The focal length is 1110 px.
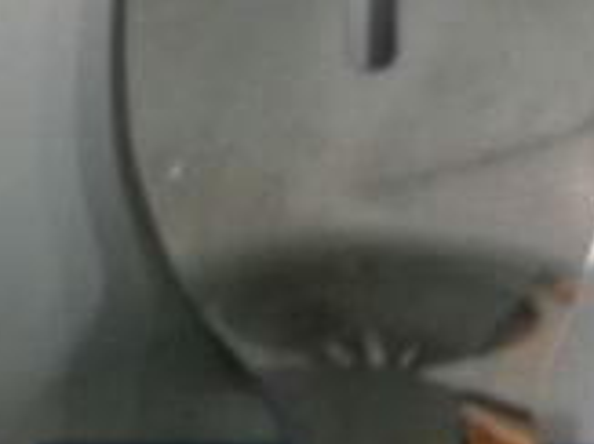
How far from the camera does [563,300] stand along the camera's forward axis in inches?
3.72

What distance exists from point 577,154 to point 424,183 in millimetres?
13

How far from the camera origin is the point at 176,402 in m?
0.09

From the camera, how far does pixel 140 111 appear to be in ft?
0.32

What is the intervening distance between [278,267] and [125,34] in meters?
0.03

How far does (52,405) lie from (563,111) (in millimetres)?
51

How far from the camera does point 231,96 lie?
0.322ft

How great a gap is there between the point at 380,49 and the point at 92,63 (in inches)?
1.01

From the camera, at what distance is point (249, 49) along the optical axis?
9.9 centimetres

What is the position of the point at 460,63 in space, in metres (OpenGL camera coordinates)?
(0.014, 0.014, -0.099)

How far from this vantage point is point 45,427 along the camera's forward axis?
92 millimetres

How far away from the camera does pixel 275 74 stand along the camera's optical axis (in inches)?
3.89

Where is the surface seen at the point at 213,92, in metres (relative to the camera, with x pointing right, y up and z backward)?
(-0.007, 0.011, -0.098)

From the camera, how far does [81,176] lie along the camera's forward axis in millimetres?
97

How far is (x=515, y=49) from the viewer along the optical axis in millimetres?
100

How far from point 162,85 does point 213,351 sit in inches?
0.94

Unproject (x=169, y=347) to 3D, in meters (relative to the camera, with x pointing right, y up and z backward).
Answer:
(-0.011, -0.011, -0.094)
